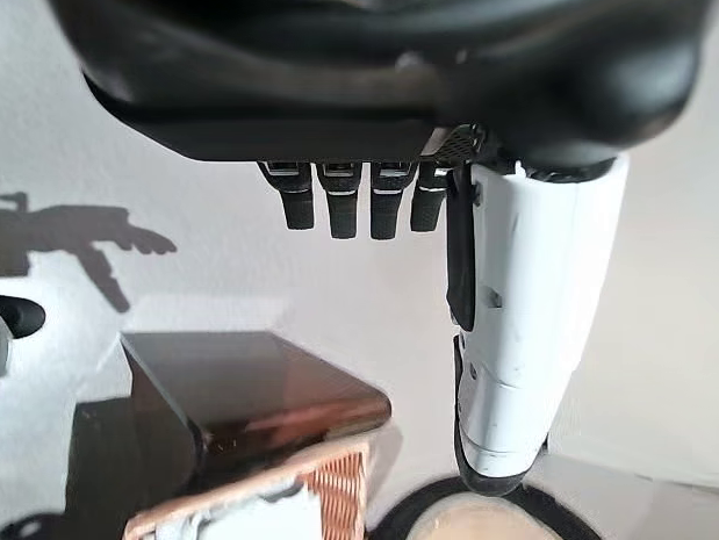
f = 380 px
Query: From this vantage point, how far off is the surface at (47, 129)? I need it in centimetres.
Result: 56.2 centimetres
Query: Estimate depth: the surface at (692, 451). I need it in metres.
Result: 1.253 metres
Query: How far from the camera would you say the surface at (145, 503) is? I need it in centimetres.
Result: 63.0 centimetres
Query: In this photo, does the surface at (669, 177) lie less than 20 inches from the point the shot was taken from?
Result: No
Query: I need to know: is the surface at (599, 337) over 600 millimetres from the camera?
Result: Yes
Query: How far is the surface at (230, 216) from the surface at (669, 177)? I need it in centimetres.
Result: 141.1 centimetres
